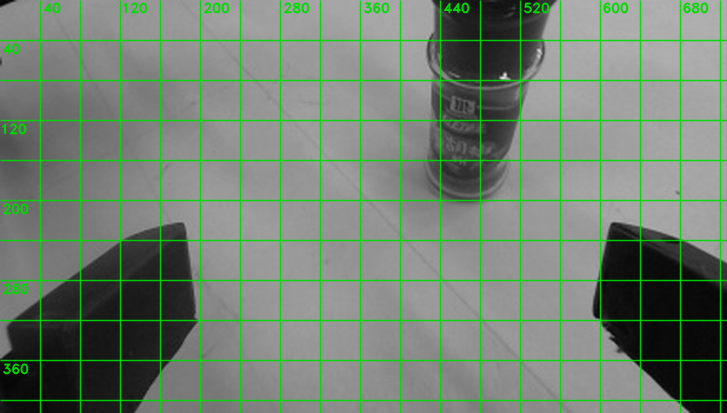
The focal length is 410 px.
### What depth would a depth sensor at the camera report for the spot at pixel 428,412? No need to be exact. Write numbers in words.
Six inches.

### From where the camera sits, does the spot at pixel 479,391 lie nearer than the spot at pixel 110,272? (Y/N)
N.

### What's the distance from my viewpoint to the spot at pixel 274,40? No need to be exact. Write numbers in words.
Twelve inches.

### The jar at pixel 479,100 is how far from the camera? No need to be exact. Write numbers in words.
Six inches.

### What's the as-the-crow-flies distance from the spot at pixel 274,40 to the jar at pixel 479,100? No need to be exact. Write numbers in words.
Eight inches.

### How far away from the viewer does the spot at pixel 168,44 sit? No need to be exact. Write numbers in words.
Twelve inches.

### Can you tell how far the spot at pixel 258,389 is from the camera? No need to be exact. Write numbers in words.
Seven inches.

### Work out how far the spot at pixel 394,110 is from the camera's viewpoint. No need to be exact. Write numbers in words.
Ten inches.

